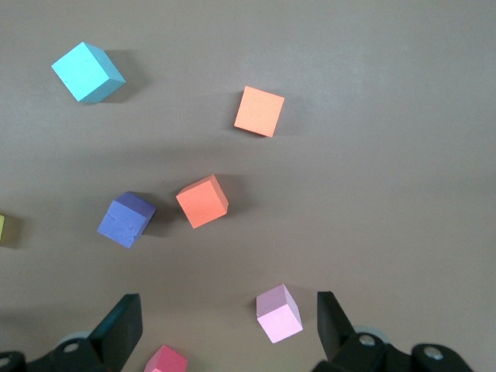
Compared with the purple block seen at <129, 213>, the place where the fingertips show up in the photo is lower.
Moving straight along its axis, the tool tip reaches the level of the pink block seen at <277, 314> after 32.3 centimetres.
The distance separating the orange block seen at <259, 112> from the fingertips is 31.7 centimetres.
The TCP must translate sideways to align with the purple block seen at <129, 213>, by 17.5 centimetres left.
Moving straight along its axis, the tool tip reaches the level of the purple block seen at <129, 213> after 30.8 centimetres.
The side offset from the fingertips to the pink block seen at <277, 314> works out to 6.2 centimetres right.
